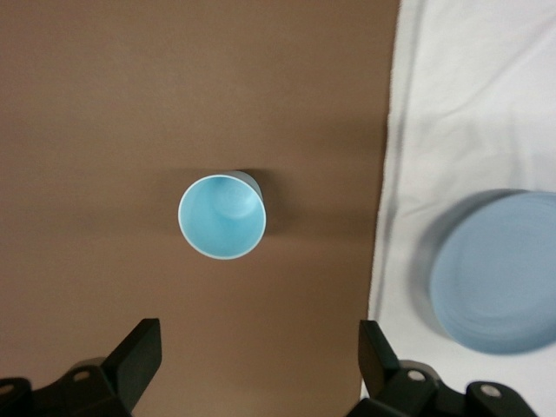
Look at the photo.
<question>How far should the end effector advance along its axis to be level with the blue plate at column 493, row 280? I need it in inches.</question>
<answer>8.6 in</answer>
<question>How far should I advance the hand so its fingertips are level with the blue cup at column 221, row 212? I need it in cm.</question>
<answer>21.1 cm</answer>
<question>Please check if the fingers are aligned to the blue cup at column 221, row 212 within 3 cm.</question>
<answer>No</answer>
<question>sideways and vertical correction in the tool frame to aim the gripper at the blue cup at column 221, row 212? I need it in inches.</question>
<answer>Left: 2.2 in, up: 1.7 in</answer>
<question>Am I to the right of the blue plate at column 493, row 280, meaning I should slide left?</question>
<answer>No</answer>
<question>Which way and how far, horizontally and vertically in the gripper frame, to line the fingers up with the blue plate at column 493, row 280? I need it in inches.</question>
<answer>Right: 10.0 in, down: 1.4 in</answer>
